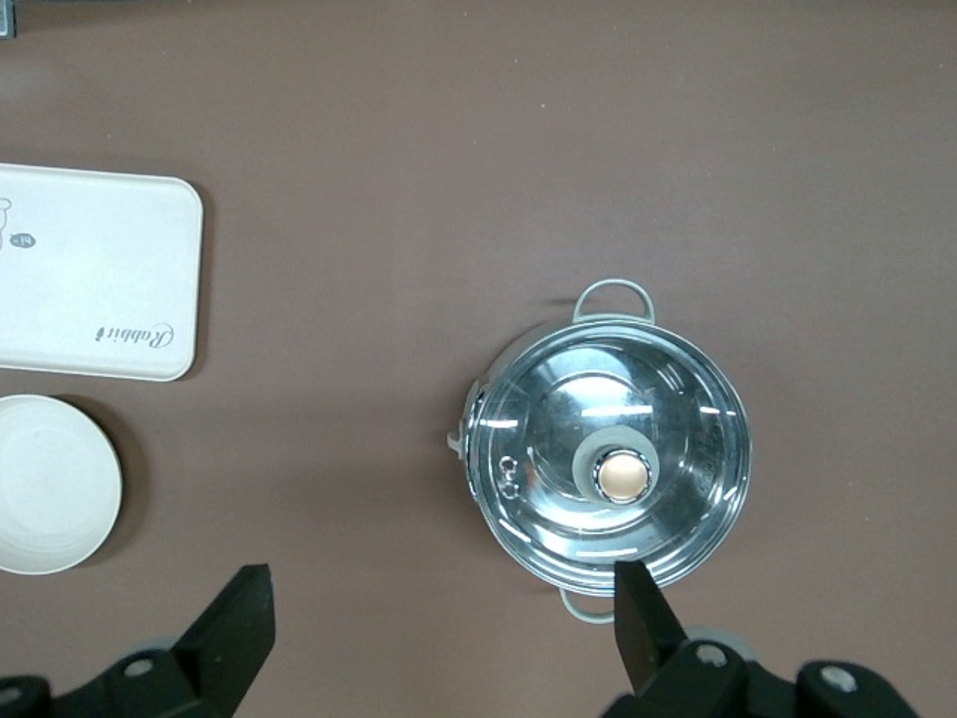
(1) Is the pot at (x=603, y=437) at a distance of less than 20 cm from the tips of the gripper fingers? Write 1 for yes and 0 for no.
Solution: 0
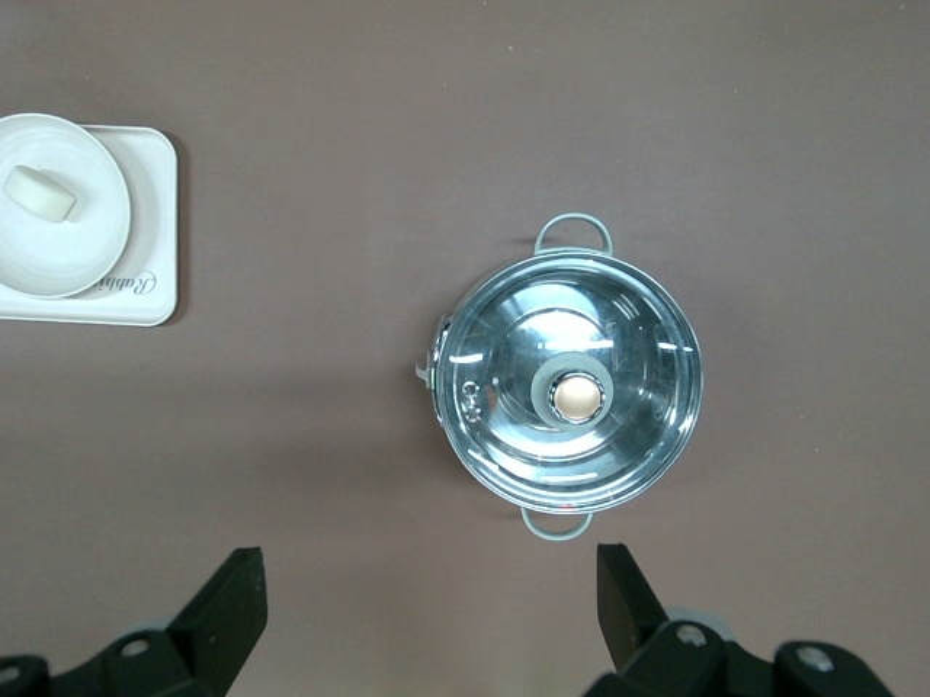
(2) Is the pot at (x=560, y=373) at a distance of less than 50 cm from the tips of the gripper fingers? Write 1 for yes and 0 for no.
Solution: 1
